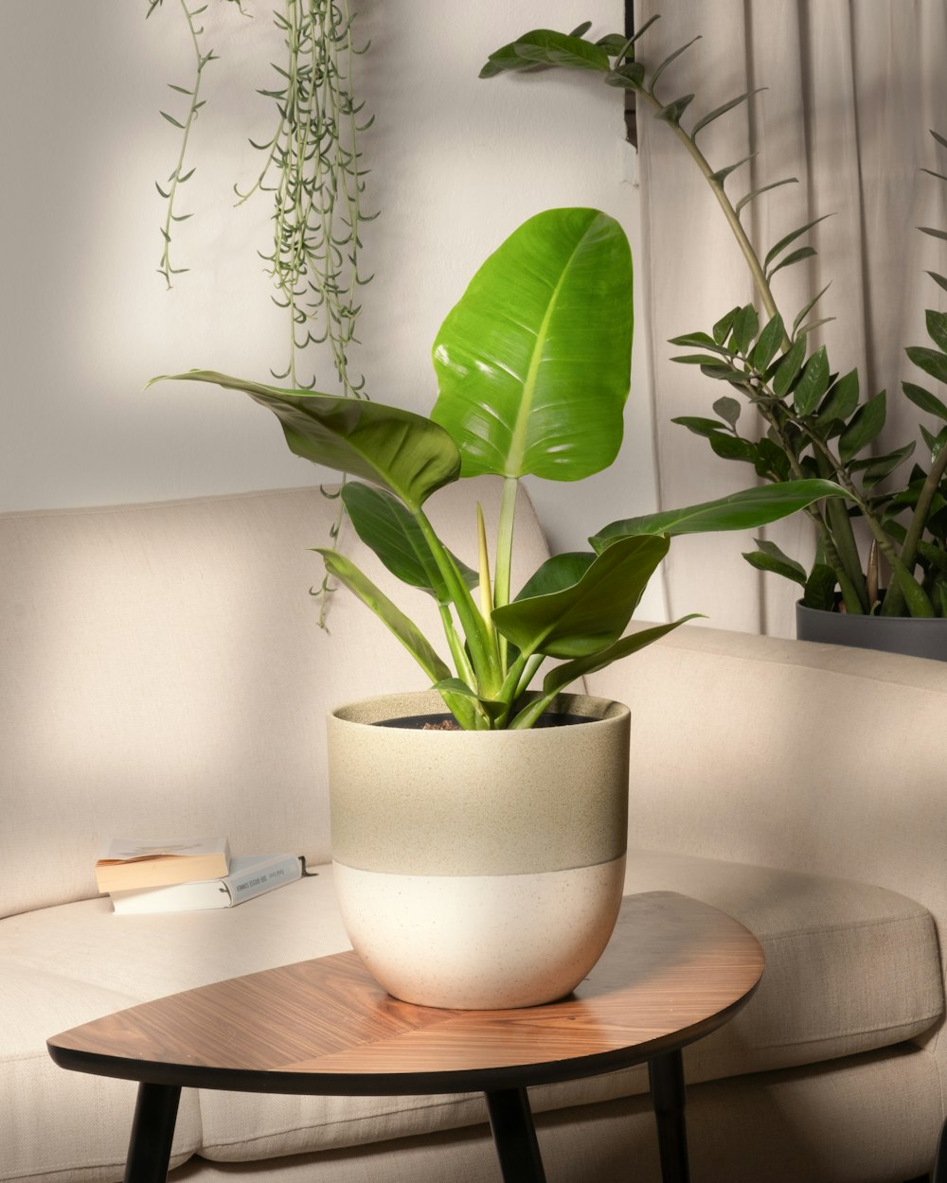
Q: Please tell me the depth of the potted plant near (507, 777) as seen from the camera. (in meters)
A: 2.05
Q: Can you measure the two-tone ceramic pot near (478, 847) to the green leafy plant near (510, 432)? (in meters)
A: 0.44
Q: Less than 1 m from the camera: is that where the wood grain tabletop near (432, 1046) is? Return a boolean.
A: False
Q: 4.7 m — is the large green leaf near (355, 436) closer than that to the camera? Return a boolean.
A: True
